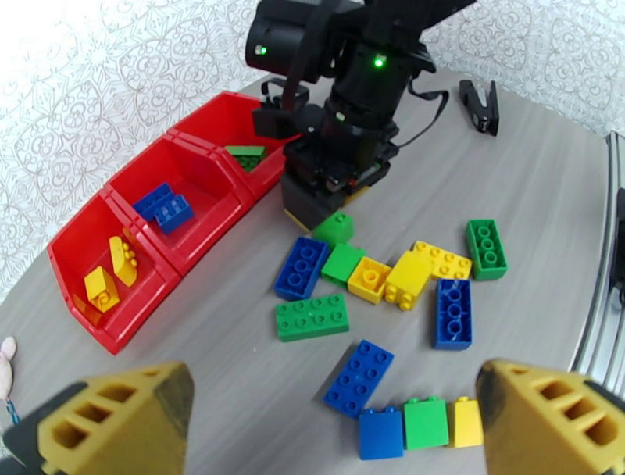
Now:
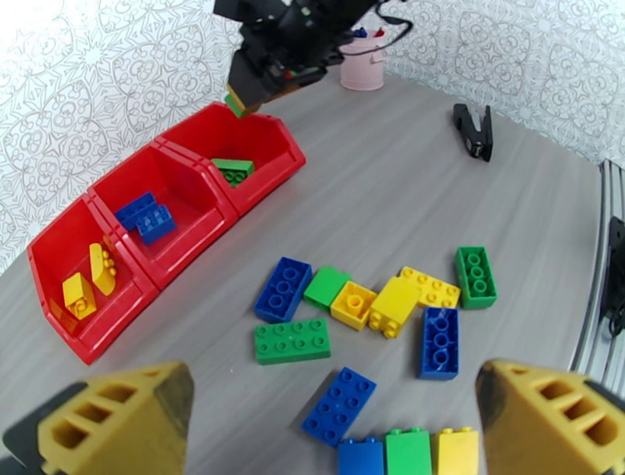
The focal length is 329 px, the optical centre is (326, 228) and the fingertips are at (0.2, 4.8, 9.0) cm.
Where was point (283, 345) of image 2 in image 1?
[304, 321]
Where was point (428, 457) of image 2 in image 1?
[445, 425]
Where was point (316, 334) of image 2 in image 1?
[334, 309]
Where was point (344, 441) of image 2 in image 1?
[364, 412]
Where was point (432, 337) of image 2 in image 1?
[446, 307]
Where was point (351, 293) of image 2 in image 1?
[366, 268]
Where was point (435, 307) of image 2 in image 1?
[448, 279]
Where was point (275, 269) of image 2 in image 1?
[293, 249]
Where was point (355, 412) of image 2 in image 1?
[374, 382]
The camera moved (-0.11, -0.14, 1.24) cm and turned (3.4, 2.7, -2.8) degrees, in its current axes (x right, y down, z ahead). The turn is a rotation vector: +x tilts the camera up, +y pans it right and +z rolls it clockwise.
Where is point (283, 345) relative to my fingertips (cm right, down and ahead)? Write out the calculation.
Same point in image 1: (304, 321)
Lens distortion: small
With the camera's turn undone = (304, 321) rotated by (-3.4, -2.7, 2.8) degrees = (283, 341)
Parallax in y = 341 - 345 = -4 px, too small to triangulate
Depth: about 26.4 cm
Right of the camera: about -3.7 cm
Down from the camera: about 9.9 cm
Offset = (right, down, depth) - fingertips = (-3.7, 9.9, 26.4) - (0.2, 4.8, 9.0) = (-3.9, 5.1, 17.4) cm
Between the fingers? no
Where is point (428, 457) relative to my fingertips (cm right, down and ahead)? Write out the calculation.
Same point in image 1: (445, 425)
Lens distortion: small
With the camera's turn undone = (445, 425) rotated by (-3.4, -2.7, 2.8) degrees = (422, 455)
Parallax in x = 422 - 428 = -6 px, too small to triangulate
Depth: about 18.1 cm
Right of the camera: about 7.3 cm
Down from the camera: about 16.5 cm
Offset = (right, down, depth) - fingertips = (7.3, 16.5, 18.1) - (0.2, 4.8, 9.0) = (7.1, 11.7, 9.1) cm
Between the fingers? no
